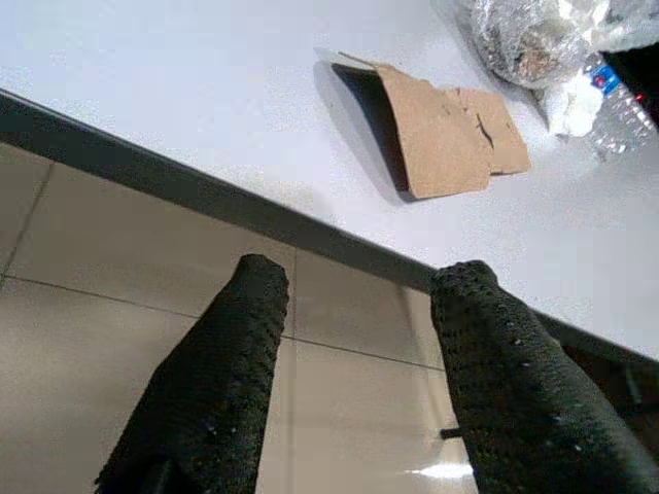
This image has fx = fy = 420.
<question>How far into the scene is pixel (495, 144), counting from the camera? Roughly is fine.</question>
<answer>Estimated at 238 mm.</answer>
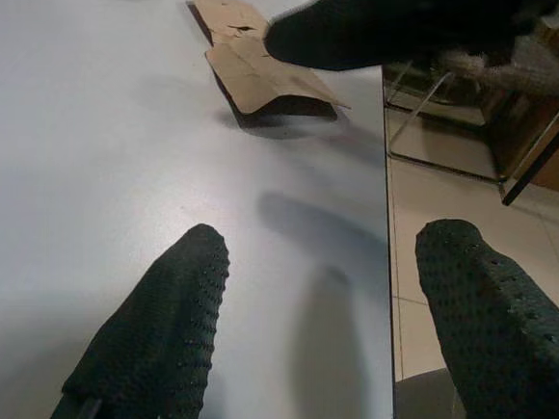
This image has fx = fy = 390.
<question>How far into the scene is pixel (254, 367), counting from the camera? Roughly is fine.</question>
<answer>Estimated at 113 mm.</answer>
